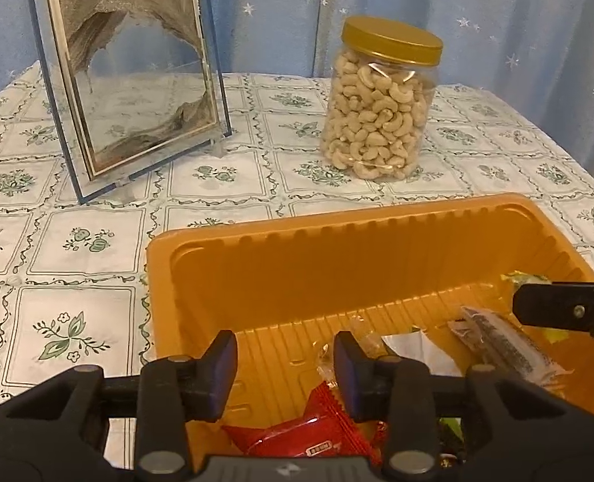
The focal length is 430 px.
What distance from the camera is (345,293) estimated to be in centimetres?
26.7

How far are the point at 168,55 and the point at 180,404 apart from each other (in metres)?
0.329

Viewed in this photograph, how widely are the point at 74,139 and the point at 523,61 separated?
0.826m

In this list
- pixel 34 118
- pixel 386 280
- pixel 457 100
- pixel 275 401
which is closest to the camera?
pixel 275 401

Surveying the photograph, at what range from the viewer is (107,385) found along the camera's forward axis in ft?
0.292

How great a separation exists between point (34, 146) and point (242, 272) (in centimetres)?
30.3

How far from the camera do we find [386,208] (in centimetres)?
25.7

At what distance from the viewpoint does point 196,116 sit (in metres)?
0.373

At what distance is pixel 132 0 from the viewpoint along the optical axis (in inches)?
11.28

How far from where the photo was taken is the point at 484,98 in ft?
2.056

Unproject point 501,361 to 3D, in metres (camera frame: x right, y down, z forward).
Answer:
(0.118, 0.069, 0.220)

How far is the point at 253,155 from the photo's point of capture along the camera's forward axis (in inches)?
15.89

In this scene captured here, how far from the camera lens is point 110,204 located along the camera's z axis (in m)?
0.322

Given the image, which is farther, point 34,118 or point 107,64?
point 34,118

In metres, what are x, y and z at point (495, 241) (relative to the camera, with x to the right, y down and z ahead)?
(0.146, 0.001, 0.290)

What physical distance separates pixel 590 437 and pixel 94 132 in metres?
0.340

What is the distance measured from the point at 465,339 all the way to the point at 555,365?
0.063 metres

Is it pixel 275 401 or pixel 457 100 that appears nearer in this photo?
pixel 275 401

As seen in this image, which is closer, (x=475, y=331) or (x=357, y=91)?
(x=475, y=331)

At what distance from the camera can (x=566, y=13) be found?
652 millimetres

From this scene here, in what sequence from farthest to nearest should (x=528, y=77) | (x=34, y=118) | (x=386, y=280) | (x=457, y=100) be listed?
(x=528, y=77), (x=457, y=100), (x=34, y=118), (x=386, y=280)

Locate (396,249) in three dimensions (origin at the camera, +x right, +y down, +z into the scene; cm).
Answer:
(6.2, 0.6, 26.3)

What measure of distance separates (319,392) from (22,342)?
18.3 cm
